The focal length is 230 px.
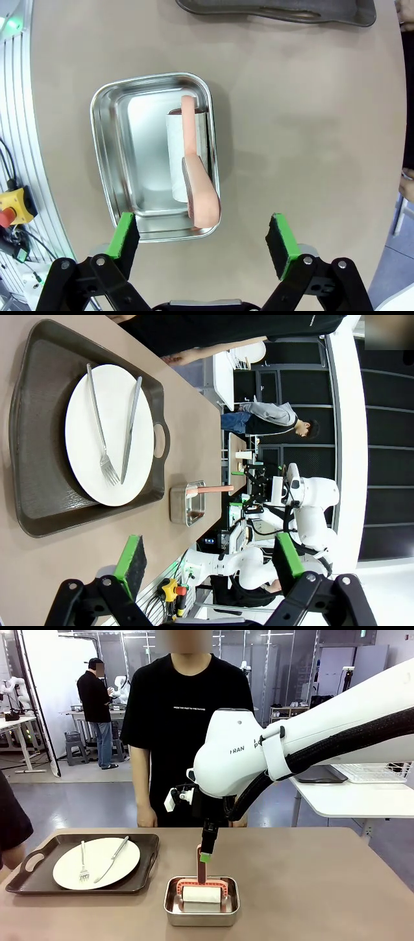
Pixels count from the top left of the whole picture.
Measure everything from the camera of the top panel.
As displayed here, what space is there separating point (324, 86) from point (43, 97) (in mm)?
392

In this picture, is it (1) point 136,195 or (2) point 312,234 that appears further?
(2) point 312,234

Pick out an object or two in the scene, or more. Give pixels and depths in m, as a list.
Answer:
- roller handle (202, 207): 0.136 m

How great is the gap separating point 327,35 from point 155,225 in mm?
348

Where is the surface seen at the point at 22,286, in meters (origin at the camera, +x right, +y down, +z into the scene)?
(-0.614, 0.415, 0.515)

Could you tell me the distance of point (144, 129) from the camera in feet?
0.94

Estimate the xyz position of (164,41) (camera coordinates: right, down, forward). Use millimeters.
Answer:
(-53, -146, 260)

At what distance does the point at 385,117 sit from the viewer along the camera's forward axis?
0.30 metres

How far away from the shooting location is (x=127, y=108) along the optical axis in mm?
276

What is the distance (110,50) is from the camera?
258 millimetres

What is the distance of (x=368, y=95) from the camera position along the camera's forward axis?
0.953ft

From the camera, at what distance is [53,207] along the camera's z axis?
46.4cm

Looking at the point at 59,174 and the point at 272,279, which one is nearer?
the point at 59,174

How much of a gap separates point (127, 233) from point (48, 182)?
1.529ft

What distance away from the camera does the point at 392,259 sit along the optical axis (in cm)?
132.6

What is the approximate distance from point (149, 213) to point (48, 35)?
0.29 m

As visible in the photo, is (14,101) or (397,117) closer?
(397,117)

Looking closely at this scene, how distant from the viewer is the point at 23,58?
36.8 cm
